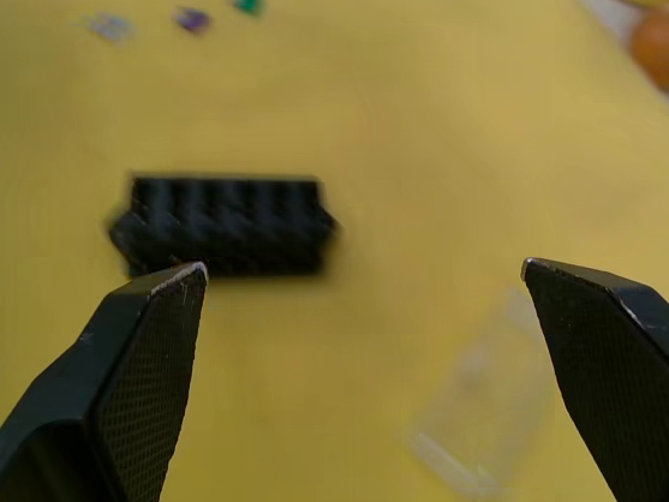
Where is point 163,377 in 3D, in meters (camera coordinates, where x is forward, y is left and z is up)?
(0.077, 0.028, -0.021)

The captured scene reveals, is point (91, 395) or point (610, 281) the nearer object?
point (91, 395)

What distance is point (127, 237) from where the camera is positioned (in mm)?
192

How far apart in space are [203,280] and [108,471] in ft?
0.16

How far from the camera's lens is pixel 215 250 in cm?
20.3

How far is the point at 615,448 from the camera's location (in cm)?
7.5

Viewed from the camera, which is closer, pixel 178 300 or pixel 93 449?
pixel 93 449

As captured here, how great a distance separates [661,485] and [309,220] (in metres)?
0.17

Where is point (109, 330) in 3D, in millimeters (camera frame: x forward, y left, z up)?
(66, 32, -11)

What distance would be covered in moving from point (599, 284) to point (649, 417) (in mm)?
22

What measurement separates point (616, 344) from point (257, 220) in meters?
0.16

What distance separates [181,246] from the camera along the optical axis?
19.7 cm

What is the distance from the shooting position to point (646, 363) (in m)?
0.07

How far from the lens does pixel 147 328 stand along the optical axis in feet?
0.23

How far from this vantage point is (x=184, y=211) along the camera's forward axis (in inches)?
7.99

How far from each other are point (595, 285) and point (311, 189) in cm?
15.6

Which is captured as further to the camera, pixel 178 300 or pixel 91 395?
pixel 178 300

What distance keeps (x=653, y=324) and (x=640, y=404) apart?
1.2 cm

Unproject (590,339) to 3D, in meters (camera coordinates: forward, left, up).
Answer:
(0.081, -0.044, -0.015)

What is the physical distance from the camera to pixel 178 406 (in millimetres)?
86

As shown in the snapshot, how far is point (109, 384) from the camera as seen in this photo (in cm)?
5.9
